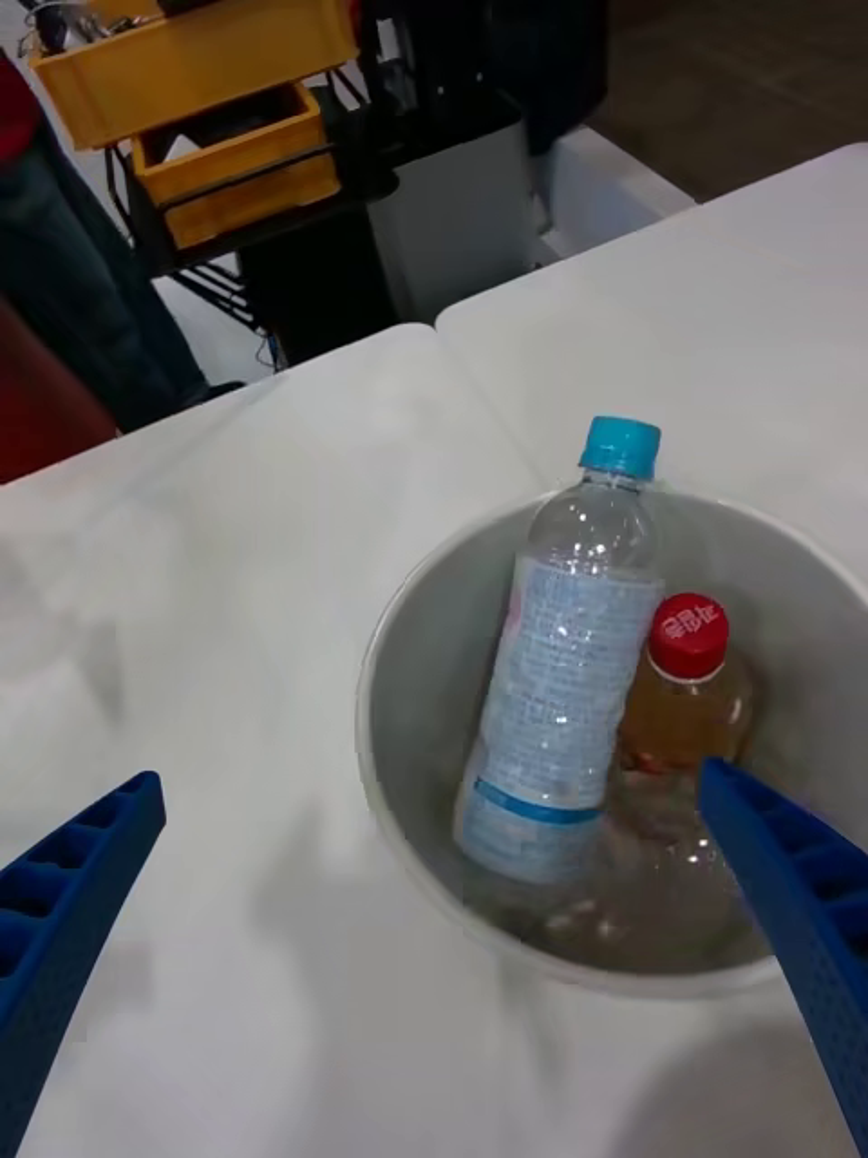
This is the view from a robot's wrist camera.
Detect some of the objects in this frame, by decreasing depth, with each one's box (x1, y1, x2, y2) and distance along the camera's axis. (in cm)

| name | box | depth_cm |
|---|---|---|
| yellow plastic crate | [132, 85, 340, 248] | 106.1 |
| yellow plastic crate | [31, 0, 356, 148] | 101.8 |
| bottle with red cap | [609, 592, 754, 840] | 31.2 |
| gray round bin | [356, 492, 868, 997] | 30.8 |
| clear plastic bottle | [454, 418, 662, 885] | 28.3 |

